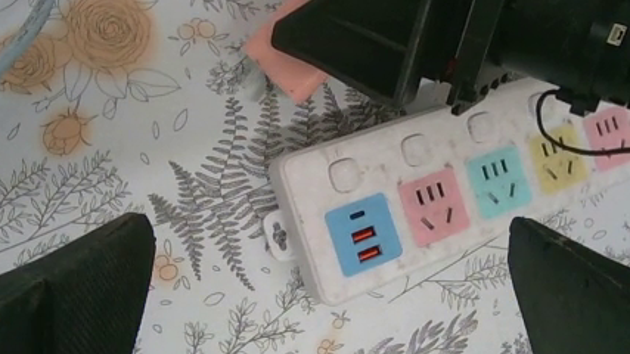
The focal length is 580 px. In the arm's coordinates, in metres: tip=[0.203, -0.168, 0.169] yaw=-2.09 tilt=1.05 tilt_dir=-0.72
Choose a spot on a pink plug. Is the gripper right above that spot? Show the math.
Pink plug: at (291, 64)
Spot straight below the gripper: (232, 232)
Offset right in the picture ≈ 0.022 m
Offset up in the picture ≈ 0.082 m
Picture right, in the arm's axes = (cos(yaw), sin(yaw)) = (cos(-2.09), sin(-2.09)) = (-0.496, -0.868)
Picture up, in the arm's axes = (-sin(yaw), cos(yaw)) = (0.868, -0.496)
Move = offset right * picture right + offset up * picture up = 0.022 * (-0.496, -0.868) + 0.082 * (0.868, -0.496) = (0.060, -0.060) m
Target = tip + move = (0.203, -0.168) + (0.060, -0.060) = (0.263, -0.228) m
Length of the move = sqrt(0.060^2 + (-0.060)^2) = 0.085 m
Lined up (within 0.02 m)? 0.085 >= 0.02, so no
